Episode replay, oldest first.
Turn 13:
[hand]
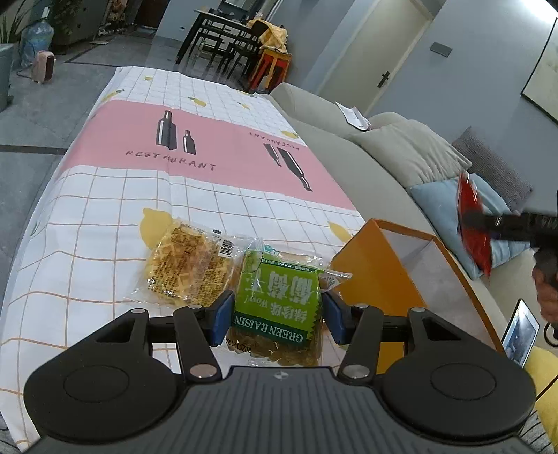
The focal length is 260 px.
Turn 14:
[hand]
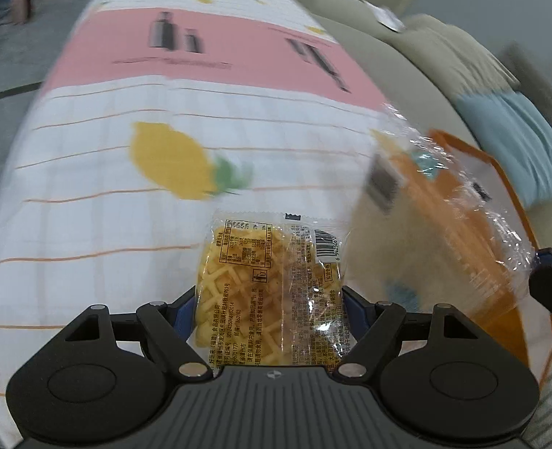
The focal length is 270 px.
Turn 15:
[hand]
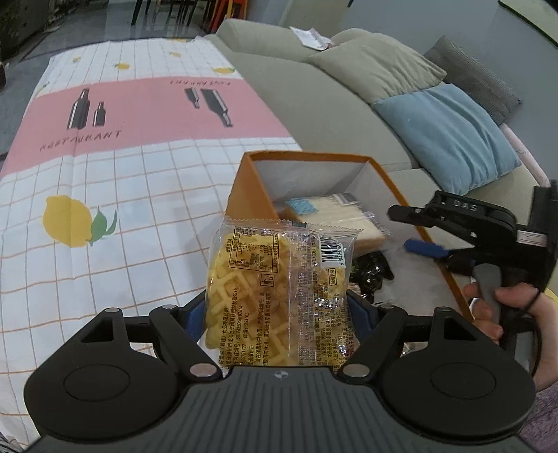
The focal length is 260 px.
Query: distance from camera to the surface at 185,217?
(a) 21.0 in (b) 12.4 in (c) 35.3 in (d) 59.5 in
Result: (b) 12.4 in
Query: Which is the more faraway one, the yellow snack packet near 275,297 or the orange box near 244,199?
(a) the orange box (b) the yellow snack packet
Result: (a) the orange box
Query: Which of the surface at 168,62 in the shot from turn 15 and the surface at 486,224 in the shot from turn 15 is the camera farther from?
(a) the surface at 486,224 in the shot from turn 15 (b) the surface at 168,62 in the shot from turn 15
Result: (b) the surface at 168,62 in the shot from turn 15
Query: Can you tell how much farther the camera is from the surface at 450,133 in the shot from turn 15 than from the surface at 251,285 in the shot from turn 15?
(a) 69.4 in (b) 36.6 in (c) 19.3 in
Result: (c) 19.3 in
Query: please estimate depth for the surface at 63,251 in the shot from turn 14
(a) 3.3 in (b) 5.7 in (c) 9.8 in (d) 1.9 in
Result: (b) 5.7 in
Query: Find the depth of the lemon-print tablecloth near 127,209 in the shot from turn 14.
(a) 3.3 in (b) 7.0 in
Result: (b) 7.0 in
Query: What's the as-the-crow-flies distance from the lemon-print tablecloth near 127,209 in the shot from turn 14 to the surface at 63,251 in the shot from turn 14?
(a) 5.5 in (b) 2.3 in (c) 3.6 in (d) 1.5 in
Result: (b) 2.3 in
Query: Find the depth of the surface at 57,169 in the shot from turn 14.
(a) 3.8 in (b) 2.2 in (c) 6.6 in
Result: (c) 6.6 in
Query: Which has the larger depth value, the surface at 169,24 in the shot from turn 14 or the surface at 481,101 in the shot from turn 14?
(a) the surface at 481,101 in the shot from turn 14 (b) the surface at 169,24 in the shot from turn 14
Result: (a) the surface at 481,101 in the shot from turn 14
